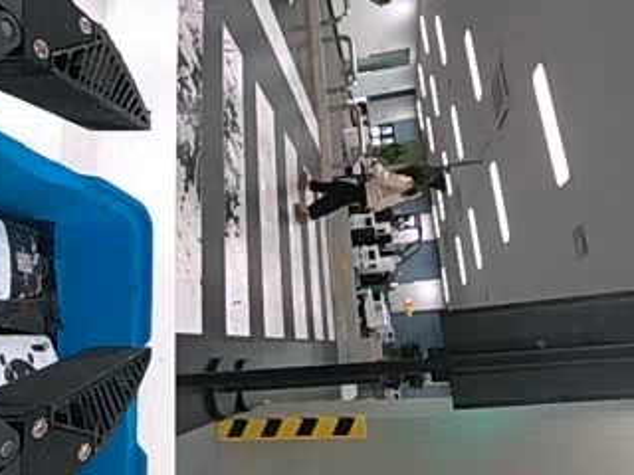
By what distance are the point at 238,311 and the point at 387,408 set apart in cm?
109.1

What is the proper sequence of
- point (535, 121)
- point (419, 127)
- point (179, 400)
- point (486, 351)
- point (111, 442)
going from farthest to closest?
1. point (419, 127)
2. point (535, 121)
3. point (179, 400)
4. point (486, 351)
5. point (111, 442)

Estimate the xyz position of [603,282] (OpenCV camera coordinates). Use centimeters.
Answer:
(224.5, 35.0, 344.0)

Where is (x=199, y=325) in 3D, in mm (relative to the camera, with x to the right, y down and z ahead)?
(-621, 463, 2238)

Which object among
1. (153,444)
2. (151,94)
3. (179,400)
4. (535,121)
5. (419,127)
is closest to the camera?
(153,444)

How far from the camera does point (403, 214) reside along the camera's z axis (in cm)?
811.6

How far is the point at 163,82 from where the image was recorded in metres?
0.591

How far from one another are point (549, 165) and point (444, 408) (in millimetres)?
2979

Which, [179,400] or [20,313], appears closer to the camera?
[20,313]

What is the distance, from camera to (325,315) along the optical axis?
570.5 centimetres

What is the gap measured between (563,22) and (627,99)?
3.765 ft

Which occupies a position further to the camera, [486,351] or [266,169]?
[266,169]

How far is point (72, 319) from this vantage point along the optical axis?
0.348 m

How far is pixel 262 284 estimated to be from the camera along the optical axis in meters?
3.318

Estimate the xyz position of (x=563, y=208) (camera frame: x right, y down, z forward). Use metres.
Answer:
(2.228, -0.261, 3.955)

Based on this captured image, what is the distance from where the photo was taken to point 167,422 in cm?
50.0

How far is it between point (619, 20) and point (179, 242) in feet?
10.982

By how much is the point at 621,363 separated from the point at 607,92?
2673 millimetres

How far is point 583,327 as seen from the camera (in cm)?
144.1

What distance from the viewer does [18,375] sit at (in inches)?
10.43

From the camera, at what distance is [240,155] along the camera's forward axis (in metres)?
3.180

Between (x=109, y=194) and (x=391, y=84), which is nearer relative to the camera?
(x=109, y=194)

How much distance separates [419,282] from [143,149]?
7.610 m
